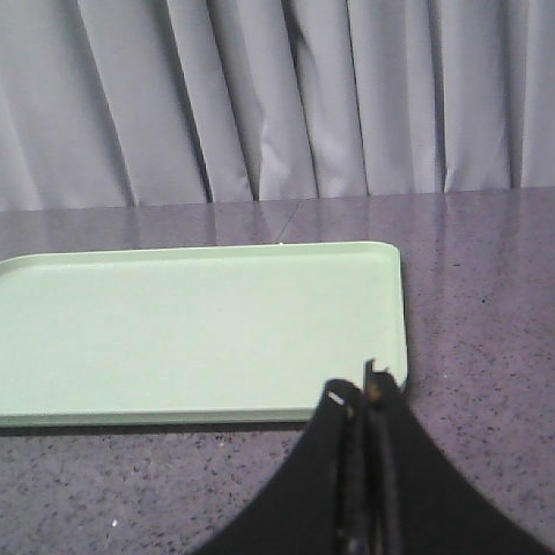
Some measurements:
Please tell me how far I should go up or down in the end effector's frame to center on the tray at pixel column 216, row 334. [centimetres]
It's 11.1 centimetres down in the gripper's frame.
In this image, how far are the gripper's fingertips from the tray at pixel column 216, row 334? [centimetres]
Looks like 28.9 centimetres.
